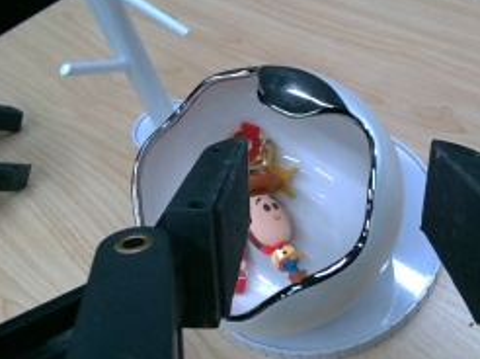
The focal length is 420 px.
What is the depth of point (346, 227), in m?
0.239
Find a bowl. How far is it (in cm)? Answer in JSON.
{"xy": [322, 149], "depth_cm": 25.3}
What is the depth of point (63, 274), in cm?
28.4
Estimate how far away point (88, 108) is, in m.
0.388
